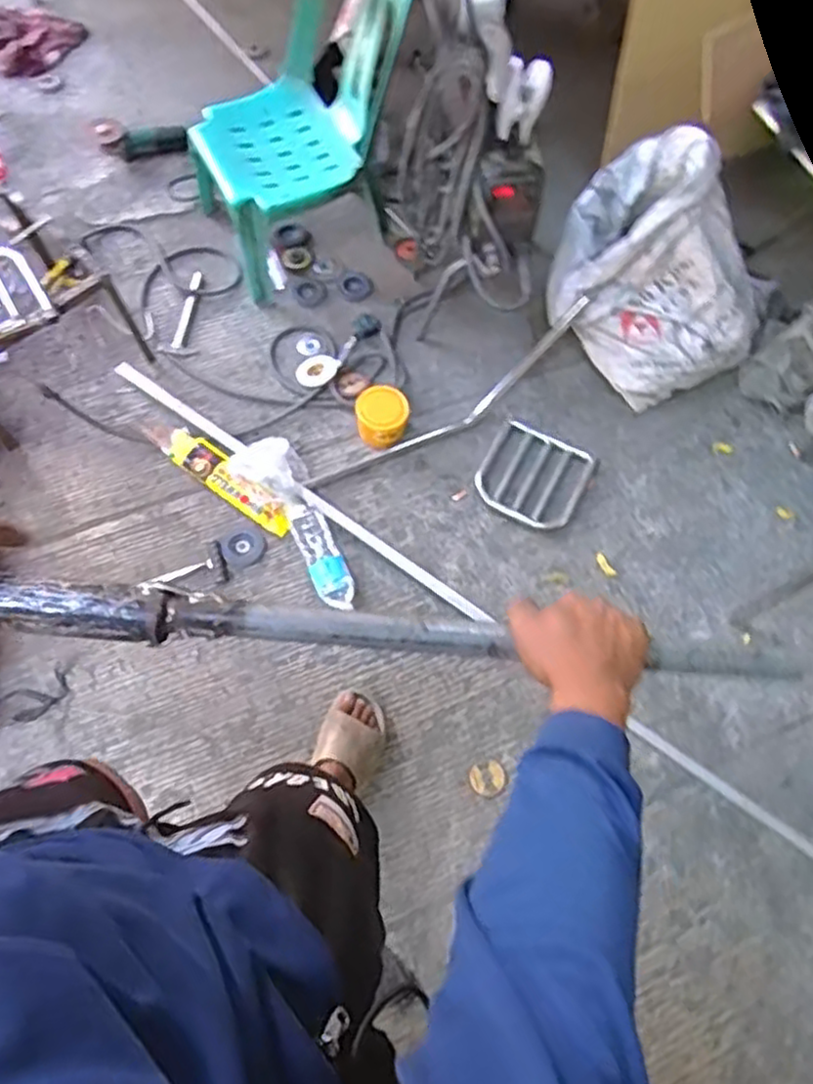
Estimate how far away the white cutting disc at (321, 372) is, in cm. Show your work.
Opposite edges: (295, 371), (338, 371)
True size: about 10.4 cm
Size in pixels = 338 - 295 = 43 px
Focal length: about 710 px
Distance from the camera = focal length * true size / size in pixels = 710 * 10.4 / 43 = 171.7 cm
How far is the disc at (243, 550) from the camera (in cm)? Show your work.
Opposite edges: (221, 548), (267, 548)
True size: about 10.3 cm
Size in pixels = 267 - 221 = 46 px
Distance from the camera = focal length * true size / size in pixels = 710 * 10.3 / 46 = 159.0 cm
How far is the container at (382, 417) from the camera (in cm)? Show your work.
Opposite edges: (382, 384), (382, 450)
True size: about 15.4 cm
Size in pixels = 450 - 384 = 66 px
Distance from the camera = focal length * true size / size in pixels = 710 * 15.4 / 66 = 165.7 cm
